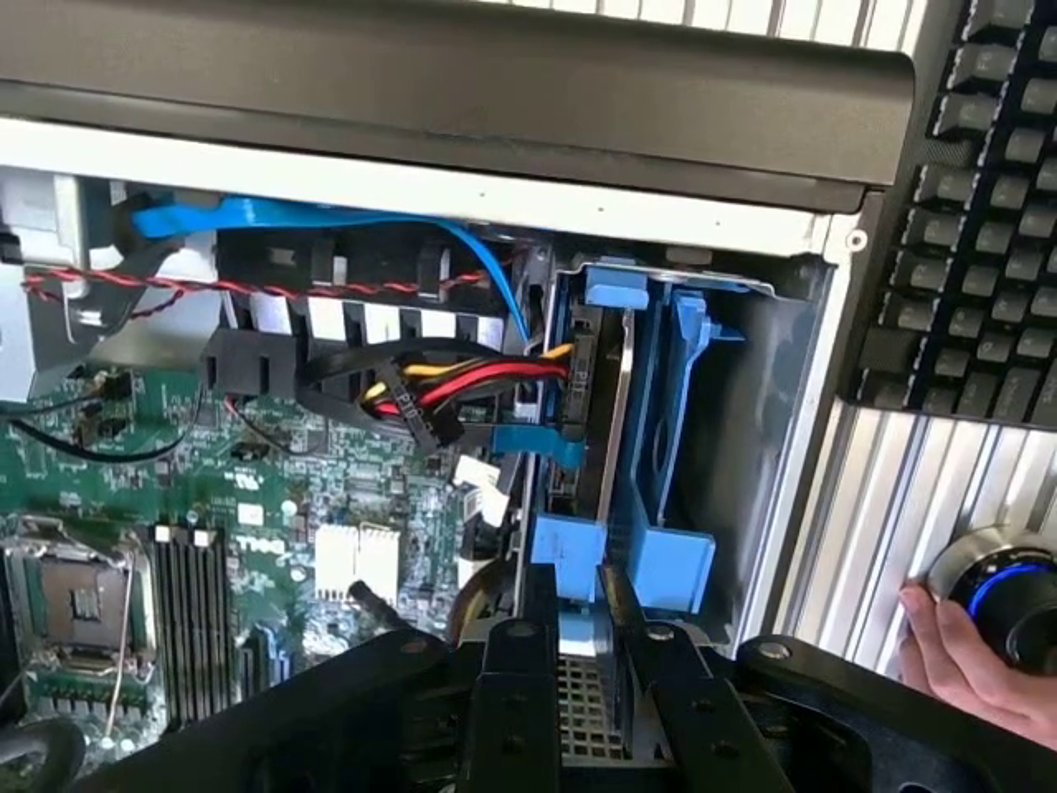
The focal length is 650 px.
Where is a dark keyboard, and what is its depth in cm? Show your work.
Location: (960, 342)
Edges: (952, 48), (952, 415)
Size in pixels = 415 - 48 = 367 px
Actual size: about 16.4 cm
Distance = focal length * actual size / size in pixels = 650 * 16.4 / 367 = 29.0 cm
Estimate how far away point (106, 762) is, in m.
0.407
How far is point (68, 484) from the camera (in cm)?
35.1
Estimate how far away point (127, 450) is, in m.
0.344
